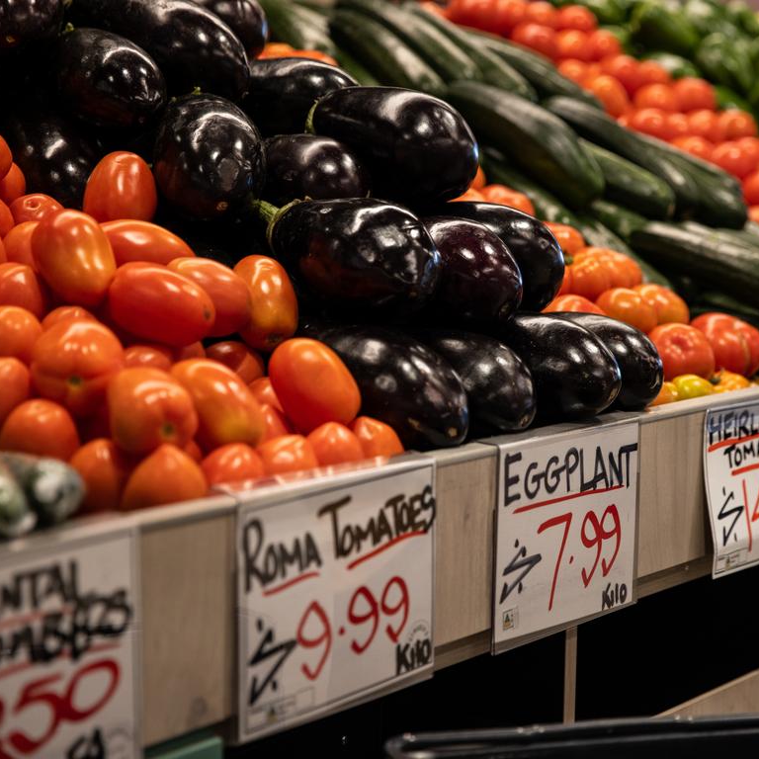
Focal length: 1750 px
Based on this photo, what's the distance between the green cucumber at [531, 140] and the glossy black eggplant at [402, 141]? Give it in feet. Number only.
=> 1.9
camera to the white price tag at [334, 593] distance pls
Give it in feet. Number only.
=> 4.3
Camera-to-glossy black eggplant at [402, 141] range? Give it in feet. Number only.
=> 5.2
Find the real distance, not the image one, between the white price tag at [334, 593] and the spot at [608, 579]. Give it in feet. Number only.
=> 1.1
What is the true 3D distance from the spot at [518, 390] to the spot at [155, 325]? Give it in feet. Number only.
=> 1.0
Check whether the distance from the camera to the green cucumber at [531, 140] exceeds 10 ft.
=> No
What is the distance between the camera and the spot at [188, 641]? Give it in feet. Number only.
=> 4.0
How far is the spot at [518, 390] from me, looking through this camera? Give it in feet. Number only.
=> 4.8
